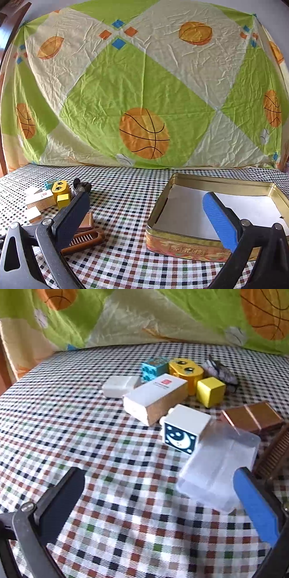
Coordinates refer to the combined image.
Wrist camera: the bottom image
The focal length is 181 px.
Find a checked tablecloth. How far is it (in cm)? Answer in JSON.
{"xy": [52, 428], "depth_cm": 20.9}
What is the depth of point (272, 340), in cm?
35.3
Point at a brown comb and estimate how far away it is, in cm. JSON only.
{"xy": [277, 449], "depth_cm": 15.6}
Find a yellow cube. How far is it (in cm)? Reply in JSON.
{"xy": [211, 391], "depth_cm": 21.6}
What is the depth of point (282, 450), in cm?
15.4
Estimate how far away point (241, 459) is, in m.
0.142
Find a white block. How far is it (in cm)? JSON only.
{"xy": [120, 386], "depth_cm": 24.1}
